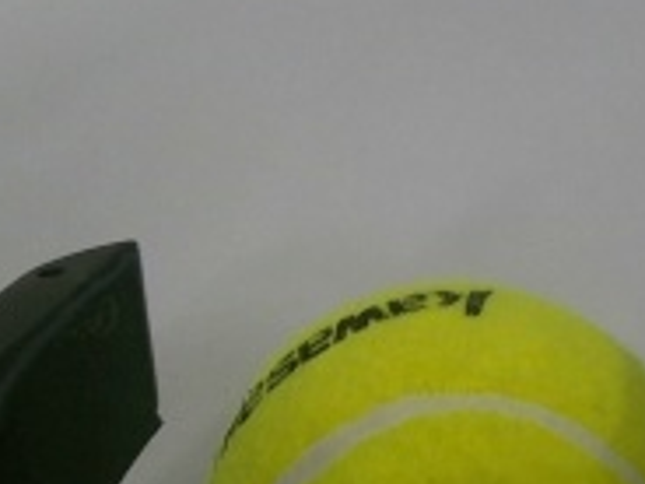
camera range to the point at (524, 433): 7.8 cm
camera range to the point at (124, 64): 18.1 cm
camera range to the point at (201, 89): 18.0 cm
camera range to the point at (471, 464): 7.6 cm
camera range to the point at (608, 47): 20.4 cm
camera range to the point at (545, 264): 16.6 cm
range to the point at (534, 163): 18.1 cm
